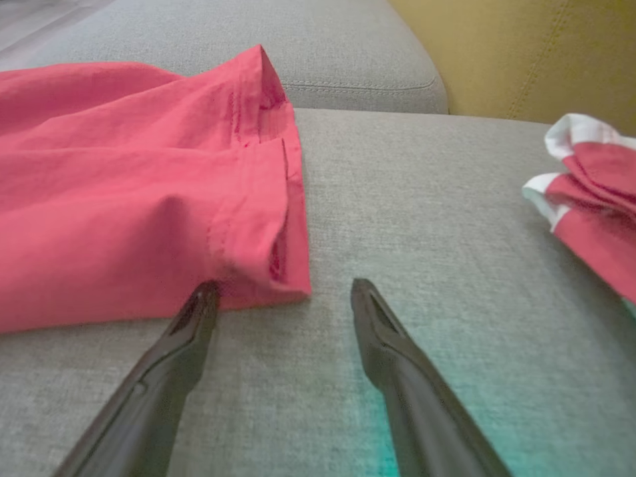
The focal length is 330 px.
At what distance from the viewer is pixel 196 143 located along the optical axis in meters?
0.169

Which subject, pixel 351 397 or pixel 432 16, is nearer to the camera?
pixel 351 397

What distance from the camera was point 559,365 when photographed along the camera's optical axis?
105 mm

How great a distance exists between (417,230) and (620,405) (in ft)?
0.272

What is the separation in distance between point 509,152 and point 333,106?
0.704 ft

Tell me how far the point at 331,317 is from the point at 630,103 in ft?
1.364

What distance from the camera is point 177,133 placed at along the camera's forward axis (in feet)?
0.543

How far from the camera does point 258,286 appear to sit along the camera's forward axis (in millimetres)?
100

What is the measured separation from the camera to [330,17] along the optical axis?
1.536ft

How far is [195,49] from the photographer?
1.235ft

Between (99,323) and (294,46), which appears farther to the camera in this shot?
(294,46)

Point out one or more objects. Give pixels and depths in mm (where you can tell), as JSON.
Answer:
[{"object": "yellow backrest", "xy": [553, 58], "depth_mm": 342}, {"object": "garment", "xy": [53, 211]}]

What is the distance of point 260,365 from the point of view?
0.091 meters

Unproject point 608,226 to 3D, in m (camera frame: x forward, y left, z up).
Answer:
(0.122, -0.099, 0.004)

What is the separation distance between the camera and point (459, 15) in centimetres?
45.3

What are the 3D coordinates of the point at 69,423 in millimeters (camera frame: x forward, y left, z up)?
(72, 63, -47)

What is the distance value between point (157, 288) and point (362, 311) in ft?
0.207

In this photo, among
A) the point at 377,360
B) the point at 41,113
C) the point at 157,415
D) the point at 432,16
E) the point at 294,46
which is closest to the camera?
the point at 157,415
